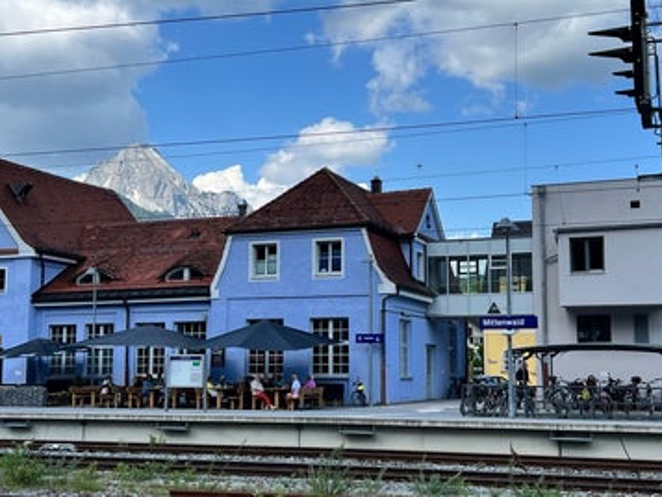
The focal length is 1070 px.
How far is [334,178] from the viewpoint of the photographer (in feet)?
127

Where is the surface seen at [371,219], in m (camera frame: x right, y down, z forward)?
(1.39, -0.98, 36.63)

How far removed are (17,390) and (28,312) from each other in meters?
5.73

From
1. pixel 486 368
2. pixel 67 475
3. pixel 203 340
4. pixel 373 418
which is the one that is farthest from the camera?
pixel 486 368

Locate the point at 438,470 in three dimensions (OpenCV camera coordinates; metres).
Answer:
(1.82, 3.75, 18.16)

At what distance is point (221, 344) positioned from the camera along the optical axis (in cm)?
3127

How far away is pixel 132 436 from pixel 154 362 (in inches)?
506

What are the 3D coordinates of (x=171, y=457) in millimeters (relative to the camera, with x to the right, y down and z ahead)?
(-2869, 3753, 19297)

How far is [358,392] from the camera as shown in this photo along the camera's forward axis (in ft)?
112

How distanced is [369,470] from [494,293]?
21.9 meters

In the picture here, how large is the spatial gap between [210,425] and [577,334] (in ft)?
55.3

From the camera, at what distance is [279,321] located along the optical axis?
121 ft

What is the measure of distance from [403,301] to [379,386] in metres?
3.60

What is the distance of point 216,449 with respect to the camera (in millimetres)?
21484

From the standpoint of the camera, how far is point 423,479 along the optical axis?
15.7 meters

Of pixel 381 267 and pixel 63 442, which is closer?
pixel 63 442

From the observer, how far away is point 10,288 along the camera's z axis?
41.1 m

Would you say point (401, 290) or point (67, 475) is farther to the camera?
point (401, 290)

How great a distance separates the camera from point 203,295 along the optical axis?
38.0 meters

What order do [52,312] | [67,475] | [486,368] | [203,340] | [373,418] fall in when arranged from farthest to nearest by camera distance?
[486,368] > [52,312] > [203,340] > [373,418] > [67,475]

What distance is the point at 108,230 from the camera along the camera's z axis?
149ft

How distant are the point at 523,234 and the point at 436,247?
3.49m

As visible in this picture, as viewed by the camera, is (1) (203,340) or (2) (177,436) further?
(1) (203,340)
